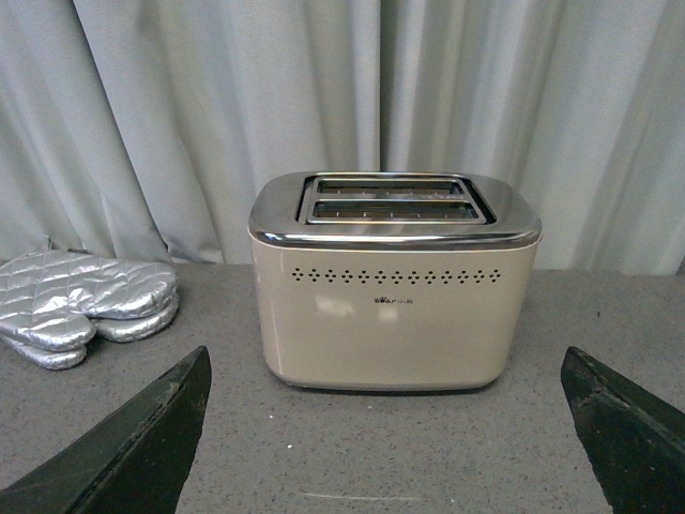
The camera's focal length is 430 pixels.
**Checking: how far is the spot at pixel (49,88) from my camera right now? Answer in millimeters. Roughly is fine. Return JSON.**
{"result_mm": 510}

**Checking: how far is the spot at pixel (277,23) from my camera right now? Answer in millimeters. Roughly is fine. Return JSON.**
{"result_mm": 462}

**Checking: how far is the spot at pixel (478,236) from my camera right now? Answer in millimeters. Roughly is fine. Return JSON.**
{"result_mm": 333}

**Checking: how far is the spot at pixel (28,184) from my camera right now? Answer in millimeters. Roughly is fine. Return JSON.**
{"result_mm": 588}

